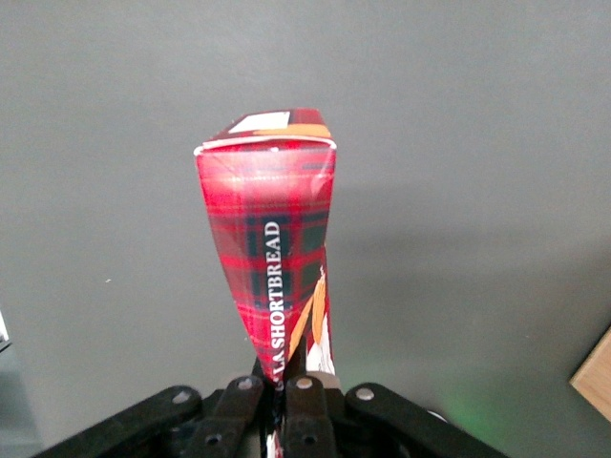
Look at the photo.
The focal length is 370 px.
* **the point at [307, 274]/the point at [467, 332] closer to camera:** the point at [307, 274]
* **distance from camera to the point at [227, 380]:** 63.7 cm
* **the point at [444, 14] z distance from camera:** 48.1 cm
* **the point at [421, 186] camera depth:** 54.4 cm
